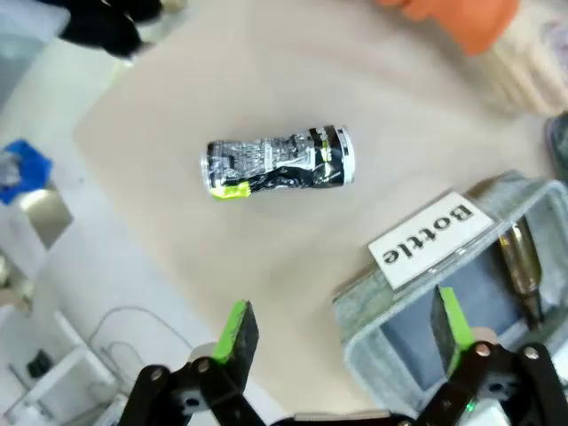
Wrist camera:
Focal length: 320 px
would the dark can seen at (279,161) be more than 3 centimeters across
yes

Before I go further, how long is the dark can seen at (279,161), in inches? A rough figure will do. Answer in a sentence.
Physically, the dark can seen at (279,161) is about 5 inches in length.

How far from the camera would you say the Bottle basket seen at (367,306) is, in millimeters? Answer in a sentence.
In camera coordinates, the Bottle basket seen at (367,306) has a depth of 275 millimeters.

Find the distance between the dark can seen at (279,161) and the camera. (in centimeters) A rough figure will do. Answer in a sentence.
The dark can seen at (279,161) is at a depth of 27 centimeters.

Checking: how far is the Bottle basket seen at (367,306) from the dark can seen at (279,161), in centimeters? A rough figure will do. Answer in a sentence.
Measured in 3D, the distance from the Bottle basket seen at (367,306) to the dark can seen at (279,161) is 15 centimeters.

